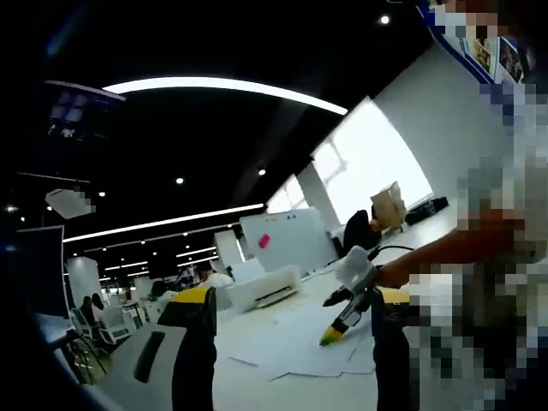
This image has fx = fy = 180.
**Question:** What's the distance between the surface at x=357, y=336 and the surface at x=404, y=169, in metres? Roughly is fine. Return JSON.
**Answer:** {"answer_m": 2.6}

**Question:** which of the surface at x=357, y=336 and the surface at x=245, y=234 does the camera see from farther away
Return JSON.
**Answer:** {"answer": "surface at x=245, y=234"}

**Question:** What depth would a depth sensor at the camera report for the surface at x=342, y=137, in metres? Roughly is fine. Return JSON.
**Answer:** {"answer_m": 3.0}

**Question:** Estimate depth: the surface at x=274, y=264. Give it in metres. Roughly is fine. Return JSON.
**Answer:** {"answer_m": 1.4}

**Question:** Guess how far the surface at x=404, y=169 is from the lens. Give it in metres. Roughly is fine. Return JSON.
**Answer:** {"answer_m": 2.2}

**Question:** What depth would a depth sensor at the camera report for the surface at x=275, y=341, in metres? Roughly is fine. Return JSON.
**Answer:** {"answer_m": 0.4}

